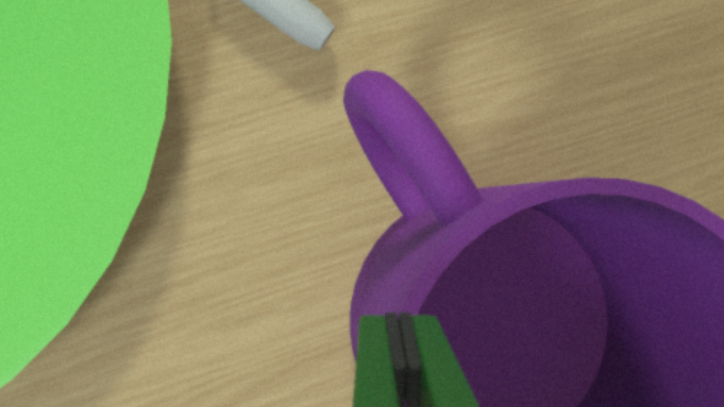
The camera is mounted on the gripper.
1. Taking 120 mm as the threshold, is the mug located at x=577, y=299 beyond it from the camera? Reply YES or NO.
YES
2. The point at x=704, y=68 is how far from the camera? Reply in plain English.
Seen from the camera, the point at x=704, y=68 lies at a depth of 213 mm.
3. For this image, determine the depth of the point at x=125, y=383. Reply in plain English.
The camera sees the point at x=125, y=383 at a depth of 198 mm.
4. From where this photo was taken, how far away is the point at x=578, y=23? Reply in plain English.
The depth of the point at x=578, y=23 is 210 mm.
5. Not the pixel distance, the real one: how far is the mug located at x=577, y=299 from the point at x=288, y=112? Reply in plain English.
The mug located at x=577, y=299 and the point at x=288, y=112 are 100 mm apart.
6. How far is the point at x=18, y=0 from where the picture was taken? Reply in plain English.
Looking through the camera, the point at x=18, y=0 is about 189 mm away.
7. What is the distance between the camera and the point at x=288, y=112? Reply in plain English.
Seen from the camera, the point at x=288, y=112 lies at a depth of 202 mm.
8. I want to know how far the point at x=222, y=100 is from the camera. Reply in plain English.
Relative to the camera, the point at x=222, y=100 sits at a depth of 200 mm.
